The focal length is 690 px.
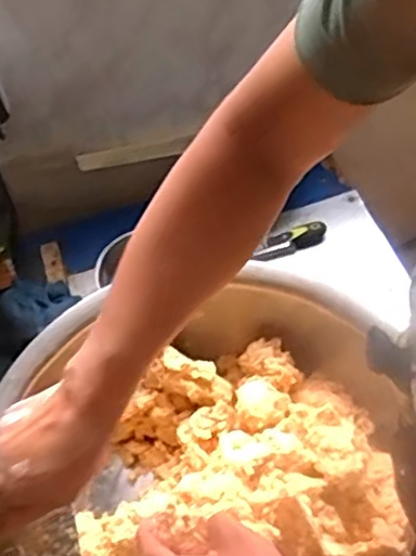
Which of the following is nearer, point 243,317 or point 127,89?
point 243,317

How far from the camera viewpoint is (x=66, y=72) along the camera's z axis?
104.8 cm

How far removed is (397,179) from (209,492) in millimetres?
761

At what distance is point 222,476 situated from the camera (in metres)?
0.656

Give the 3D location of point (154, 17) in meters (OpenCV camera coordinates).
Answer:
(-0.081, -0.392, 1.050)

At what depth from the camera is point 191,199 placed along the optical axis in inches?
19.32

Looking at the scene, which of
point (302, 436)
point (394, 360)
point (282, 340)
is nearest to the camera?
point (394, 360)

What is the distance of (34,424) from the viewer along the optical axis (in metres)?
0.512

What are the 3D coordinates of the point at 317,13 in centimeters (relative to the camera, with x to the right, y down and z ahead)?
(6.4, -15.3, 40.3)

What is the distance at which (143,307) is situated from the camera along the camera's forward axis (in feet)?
1.625

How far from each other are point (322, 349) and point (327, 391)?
5.7 cm

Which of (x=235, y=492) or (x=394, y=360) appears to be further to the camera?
(x=235, y=492)

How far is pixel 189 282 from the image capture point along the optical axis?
0.503m

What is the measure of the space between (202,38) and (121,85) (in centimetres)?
14.8

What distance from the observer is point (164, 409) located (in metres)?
0.768

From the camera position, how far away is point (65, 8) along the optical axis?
97.3 centimetres

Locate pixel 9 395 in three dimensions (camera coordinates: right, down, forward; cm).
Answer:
(-19.9, 11.7, 69.2)

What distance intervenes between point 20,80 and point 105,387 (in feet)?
2.194

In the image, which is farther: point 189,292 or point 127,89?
point 127,89

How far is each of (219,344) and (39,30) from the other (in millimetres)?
519

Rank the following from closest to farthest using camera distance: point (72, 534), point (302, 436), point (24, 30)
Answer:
point (72, 534) → point (302, 436) → point (24, 30)

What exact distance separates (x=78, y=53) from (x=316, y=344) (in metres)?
0.570

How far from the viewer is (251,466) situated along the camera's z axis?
643mm
